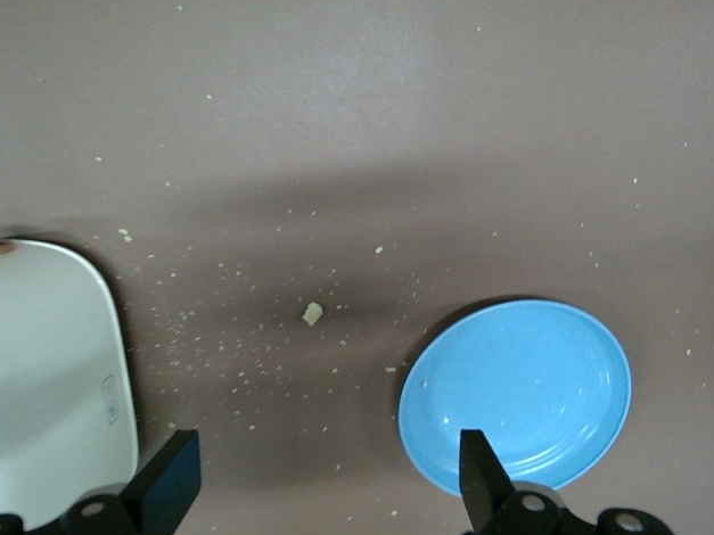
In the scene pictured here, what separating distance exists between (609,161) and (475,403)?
0.23 metres

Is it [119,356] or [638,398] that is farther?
[638,398]

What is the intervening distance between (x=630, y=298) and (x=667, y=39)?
198 mm

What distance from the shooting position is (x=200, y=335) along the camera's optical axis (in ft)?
1.20

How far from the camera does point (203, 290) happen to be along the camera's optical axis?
35.4cm

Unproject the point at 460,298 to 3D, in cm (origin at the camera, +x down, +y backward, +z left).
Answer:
(2.6, -36.5, -8.6)

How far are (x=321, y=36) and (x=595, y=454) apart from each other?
1.354 ft

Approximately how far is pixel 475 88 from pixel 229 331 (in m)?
0.27

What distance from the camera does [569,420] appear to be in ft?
1.30

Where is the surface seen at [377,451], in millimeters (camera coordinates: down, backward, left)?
(171, -407, -19)

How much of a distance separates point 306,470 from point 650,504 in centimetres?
35.0

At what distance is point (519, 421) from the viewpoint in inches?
15.64

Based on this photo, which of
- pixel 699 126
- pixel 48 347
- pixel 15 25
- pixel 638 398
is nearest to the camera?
pixel 48 347

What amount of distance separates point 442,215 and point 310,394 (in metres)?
0.19

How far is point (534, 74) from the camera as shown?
1.036 feet

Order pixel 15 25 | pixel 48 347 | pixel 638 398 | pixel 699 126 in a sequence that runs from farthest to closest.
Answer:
pixel 638 398 > pixel 699 126 > pixel 15 25 > pixel 48 347

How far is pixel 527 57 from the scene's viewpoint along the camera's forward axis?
1.024ft

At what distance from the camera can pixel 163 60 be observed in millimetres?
304

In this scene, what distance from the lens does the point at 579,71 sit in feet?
1.04

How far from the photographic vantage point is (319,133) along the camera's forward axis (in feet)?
1.06

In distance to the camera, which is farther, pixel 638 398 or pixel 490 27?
pixel 638 398

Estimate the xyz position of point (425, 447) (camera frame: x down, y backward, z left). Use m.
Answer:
(0.162, -0.392, -0.061)

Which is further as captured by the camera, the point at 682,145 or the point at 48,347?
the point at 682,145
